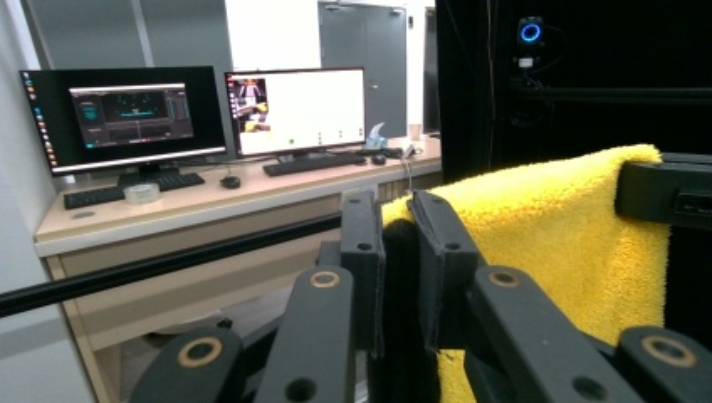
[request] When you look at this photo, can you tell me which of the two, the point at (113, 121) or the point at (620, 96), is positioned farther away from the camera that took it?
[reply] point at (113, 121)
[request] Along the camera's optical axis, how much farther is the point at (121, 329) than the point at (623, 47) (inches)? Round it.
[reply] 6
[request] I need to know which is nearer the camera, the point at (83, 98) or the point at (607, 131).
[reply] point at (607, 131)
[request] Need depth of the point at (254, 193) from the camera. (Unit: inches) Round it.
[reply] 50
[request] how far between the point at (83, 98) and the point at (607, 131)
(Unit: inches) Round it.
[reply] 70
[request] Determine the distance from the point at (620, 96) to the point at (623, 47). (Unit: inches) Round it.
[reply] 6
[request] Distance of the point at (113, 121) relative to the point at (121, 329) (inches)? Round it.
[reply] 30
